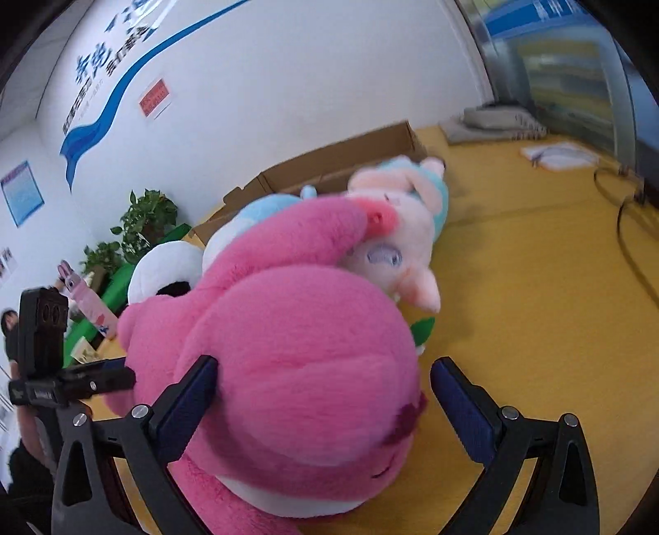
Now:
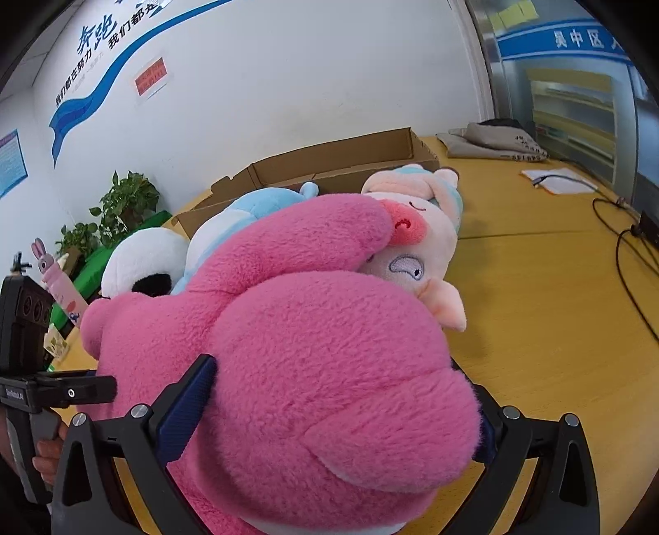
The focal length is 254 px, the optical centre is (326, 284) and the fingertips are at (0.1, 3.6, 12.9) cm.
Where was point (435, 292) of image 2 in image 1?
[415, 277]
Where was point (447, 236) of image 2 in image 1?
[424, 224]
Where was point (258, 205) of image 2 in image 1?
[261, 211]
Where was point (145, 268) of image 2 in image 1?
[165, 278]
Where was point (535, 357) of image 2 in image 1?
[528, 334]
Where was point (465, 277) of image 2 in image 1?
[459, 260]
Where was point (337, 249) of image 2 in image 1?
[308, 246]
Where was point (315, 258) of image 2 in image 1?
[291, 255]
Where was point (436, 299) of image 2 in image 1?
[415, 284]
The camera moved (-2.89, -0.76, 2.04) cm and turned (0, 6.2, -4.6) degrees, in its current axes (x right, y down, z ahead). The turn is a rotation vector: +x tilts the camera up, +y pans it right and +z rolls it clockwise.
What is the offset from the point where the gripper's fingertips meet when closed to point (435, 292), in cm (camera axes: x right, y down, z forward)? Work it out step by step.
Same point in image 1: (415, 277)
Lens distortion: too large to triangulate
Depth ≈ 15.7 cm
Right of the camera ≈ 7.2 cm
Down from the camera ≈ 0.5 cm
From the fingertips = (right, down, depth) - fingertips = (7.2, 0.5, 15.7) - (0.1, 3.6, 12.9) = (7.1, -3.1, 2.8) cm
If I closed now, would that point be between the fingertips? no
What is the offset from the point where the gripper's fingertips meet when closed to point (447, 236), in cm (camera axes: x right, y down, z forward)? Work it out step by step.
Same point in image 1: (424, 224)
Lens distortion: too large to triangulate
Depth ≈ 16.1 cm
Right of the camera ≈ 8.5 cm
Down from the camera ≈ -3.4 cm
From the fingertips = (right, down, depth) - fingertips = (8.5, -3.4, 16.1) - (0.1, 3.6, 12.9) = (8.4, -7.0, 3.2) cm
If I closed now, would that point be between the fingertips? no
